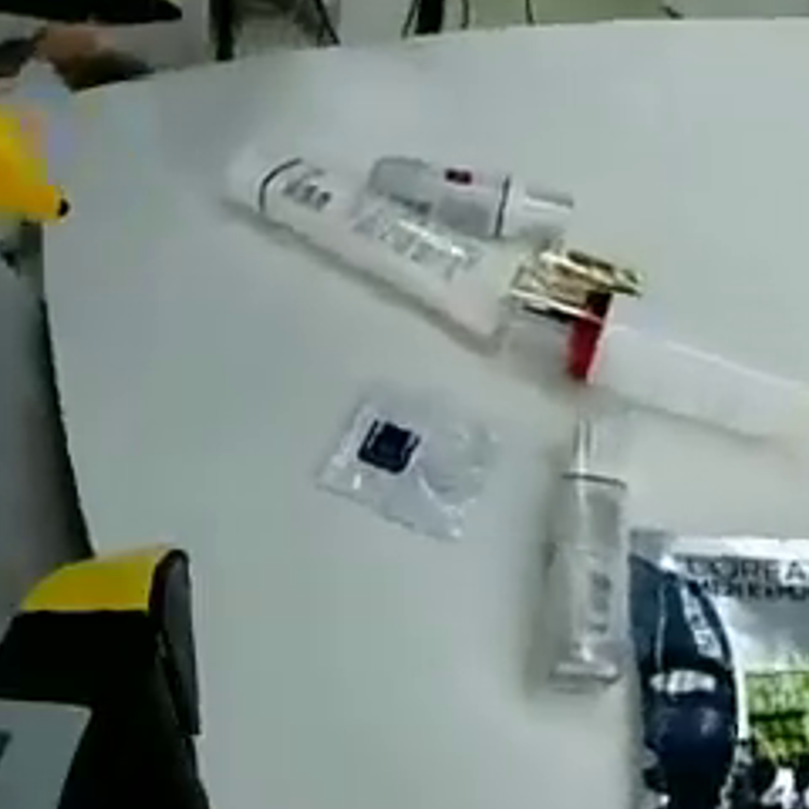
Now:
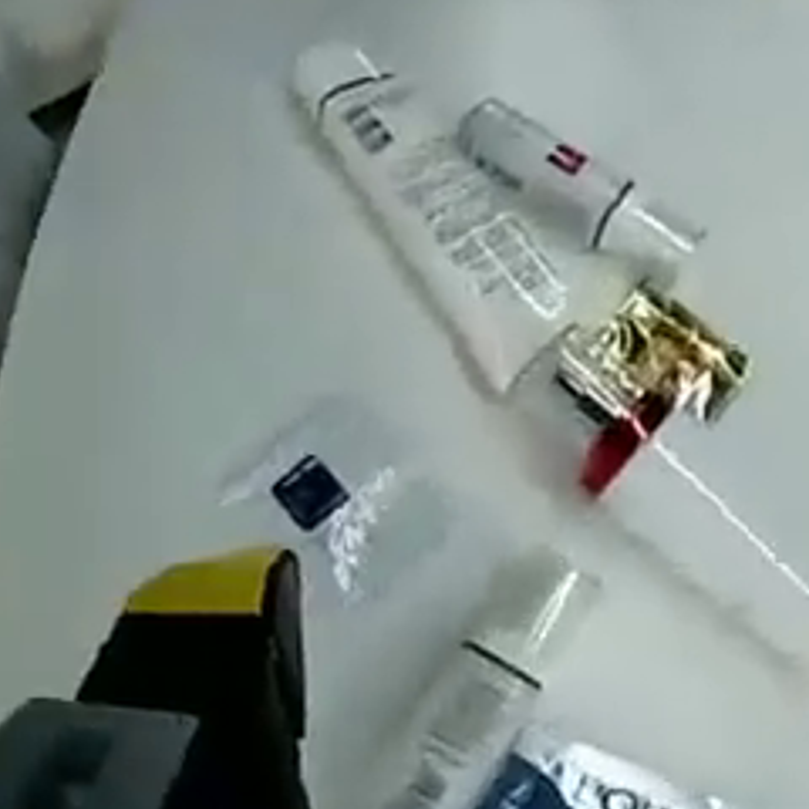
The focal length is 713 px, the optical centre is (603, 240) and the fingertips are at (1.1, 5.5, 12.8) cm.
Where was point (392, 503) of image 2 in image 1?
[444, 438]
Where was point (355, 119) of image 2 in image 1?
[295, 191]
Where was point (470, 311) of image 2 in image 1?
[440, 293]
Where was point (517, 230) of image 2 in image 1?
[445, 233]
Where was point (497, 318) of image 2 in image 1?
[462, 291]
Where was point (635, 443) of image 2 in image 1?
[597, 329]
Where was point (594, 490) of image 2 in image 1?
[581, 374]
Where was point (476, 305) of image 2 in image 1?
[443, 287]
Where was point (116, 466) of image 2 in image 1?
[219, 492]
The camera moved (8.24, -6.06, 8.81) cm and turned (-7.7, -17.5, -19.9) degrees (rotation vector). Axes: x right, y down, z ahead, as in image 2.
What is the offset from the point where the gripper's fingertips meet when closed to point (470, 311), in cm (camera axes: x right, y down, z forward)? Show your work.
Same point in image 1: (440, 293)
Lens distortion: small
With the camera's turn undone = (440, 293) rotated by (7.7, 17.5, 19.9) degrees = (665, 178)
Shift in x = 665 - 470 = 195 px
Pixels from centre = 665 - 603 = 62 px
Depth = (focal length * move right - pixels from centre * move ahead) / shift = (713 * 8.24 - 62 * 8.81) / 195 = (5875.12 - 546.22) / 195 = 5328.9 / 195 = 27.3 cm
Right of the camera = (x - centre x) * depth / focal length = (470 - 603) * 27.3 / 713 = -5.1 cm
Down from the camera = (y - centre y) * depth / focal length = (311 - 240) * 27.3 / 713 = 2.7 cm
From the fingertips = (right, down, depth) - fingertips = (-5.1, 2.7, 27.3) - (1.1, 5.5, 12.8) = (-6.2, -2.8, 14.5) cm
If I closed now, would that point be between the fingertips? no
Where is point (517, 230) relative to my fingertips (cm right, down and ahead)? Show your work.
Same point in image 1: (445, 233)
Lens distortion: small
With the camera's turn undone = (445, 233) rotated by (7.7, 17.5, 19.9) degrees = (689, 123)
Shift in x = 689 - 517 = 172 px
Pixels from centre = 689 - 603 = 86 px
Depth = (focal length * move right - pixels from centre * move ahead) / shift = (713 * 8.24 - 86 * 8.81) / 172 = (5875.12 - 757.66) / 172 = 5117.46 / 172 = 29.8 cm
Right of the camera = (x - centre x) * depth / focal length = (517 - 603) * 29.8 / 713 = -3.6 cm
Down from the camera = (y - centre y) * depth / focal length = (230 - 240) * 29.8 / 713 = -0.4 cm
From the fingertips = (right, down, depth) - fingertips = (-3.6, -0.4, 29.8) - (1.1, 5.5, 12.8) = (-4.7, -5.9, 17.0) cm
If I closed now, would that point be between the fingertips? no
